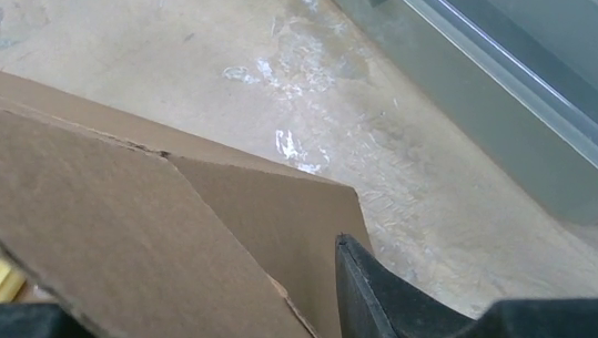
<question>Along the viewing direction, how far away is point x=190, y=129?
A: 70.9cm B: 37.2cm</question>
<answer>B</answer>
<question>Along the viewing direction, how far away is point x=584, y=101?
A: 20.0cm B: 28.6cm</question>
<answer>A</answer>
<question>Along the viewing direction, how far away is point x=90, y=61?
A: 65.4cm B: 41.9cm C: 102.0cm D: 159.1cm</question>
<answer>B</answer>
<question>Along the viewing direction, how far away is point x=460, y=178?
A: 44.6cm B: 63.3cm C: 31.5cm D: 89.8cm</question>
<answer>C</answer>
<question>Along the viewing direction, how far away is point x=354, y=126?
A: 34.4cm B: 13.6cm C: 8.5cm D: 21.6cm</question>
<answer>A</answer>
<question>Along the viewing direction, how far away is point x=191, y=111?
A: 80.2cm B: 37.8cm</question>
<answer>B</answer>
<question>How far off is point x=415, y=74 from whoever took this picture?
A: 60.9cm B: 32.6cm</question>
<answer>B</answer>
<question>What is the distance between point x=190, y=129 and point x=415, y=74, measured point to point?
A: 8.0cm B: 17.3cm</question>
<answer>B</answer>
